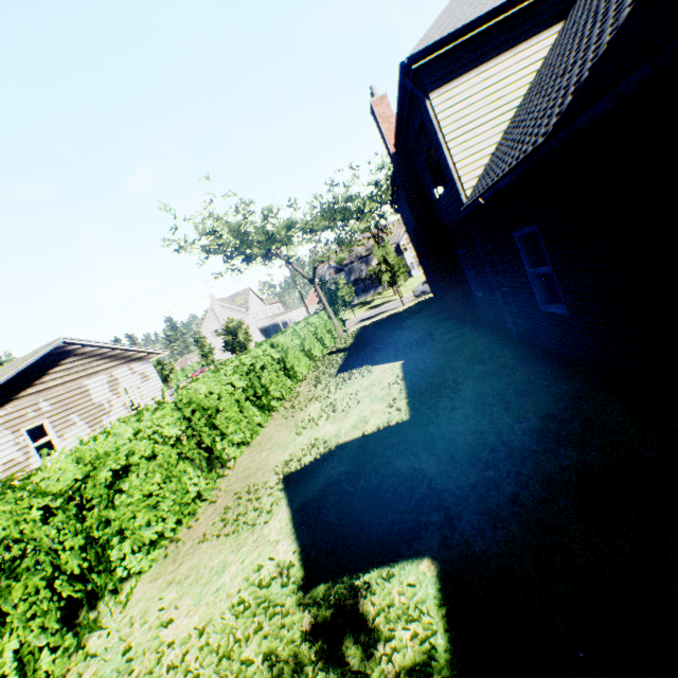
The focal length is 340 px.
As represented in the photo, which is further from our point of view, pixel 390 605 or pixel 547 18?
pixel 547 18

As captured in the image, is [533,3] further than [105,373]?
No

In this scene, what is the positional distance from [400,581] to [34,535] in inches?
189

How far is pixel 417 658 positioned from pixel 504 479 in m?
2.17

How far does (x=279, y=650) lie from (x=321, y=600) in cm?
58

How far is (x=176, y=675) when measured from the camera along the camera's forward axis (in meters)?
3.56

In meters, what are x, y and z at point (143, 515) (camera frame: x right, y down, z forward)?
(-3.48, 3.14, 6.04)

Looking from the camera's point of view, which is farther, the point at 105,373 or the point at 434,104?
the point at 105,373

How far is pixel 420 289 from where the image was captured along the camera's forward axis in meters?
35.7

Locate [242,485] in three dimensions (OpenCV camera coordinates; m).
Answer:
(-2.14, 3.23, 7.47)

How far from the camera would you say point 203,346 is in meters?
50.2

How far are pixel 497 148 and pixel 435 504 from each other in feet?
23.8

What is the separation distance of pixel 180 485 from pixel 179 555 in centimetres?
146

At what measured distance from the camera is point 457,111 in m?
7.79

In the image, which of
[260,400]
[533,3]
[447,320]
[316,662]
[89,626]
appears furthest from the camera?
[447,320]

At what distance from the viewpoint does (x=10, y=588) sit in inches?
167

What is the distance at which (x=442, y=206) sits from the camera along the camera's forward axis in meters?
10.8

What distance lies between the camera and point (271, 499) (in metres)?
6.30

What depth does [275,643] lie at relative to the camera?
3.37 meters

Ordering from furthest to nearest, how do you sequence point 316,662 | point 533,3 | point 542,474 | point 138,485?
point 533,3 > point 138,485 > point 542,474 > point 316,662

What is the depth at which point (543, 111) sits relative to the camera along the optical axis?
462cm

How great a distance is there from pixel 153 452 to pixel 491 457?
6.45 metres

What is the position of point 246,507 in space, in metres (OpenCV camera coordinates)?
(-1.75, 3.20, 6.41)
